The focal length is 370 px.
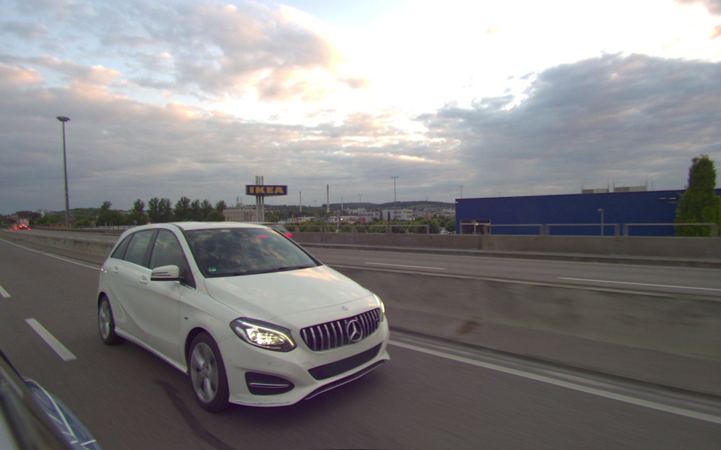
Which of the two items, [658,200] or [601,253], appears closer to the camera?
[601,253]

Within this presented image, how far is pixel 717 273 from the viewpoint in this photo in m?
9.10

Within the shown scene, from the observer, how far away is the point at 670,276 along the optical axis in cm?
867

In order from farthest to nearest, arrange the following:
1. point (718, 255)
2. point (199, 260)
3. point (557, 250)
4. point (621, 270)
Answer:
point (557, 250) → point (718, 255) → point (621, 270) → point (199, 260)

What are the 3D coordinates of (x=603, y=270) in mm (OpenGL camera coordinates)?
(6526, -1197, -9848)

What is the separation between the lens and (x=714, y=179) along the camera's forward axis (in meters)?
35.2

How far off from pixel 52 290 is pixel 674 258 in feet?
55.0

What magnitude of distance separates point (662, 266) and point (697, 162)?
36001 mm

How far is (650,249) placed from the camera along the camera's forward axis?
11.4 meters

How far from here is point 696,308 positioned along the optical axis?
3.75 metres

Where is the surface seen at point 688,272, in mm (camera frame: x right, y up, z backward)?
(8306, -1181, -9340)

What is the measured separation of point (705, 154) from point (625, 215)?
9140mm

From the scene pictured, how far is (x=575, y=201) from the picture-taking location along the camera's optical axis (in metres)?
45.2

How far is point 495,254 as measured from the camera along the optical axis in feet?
45.4

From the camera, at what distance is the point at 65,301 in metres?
7.87

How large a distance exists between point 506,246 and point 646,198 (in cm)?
3797

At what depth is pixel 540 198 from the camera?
47.5m

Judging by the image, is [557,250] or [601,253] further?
[557,250]

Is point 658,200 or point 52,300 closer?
point 52,300

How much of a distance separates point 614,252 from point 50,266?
20925 millimetres

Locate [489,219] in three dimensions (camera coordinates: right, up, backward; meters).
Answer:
(18.34, 0.55, -51.17)

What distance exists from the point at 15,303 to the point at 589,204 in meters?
50.8

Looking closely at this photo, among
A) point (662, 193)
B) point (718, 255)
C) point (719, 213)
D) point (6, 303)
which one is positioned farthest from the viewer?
point (662, 193)
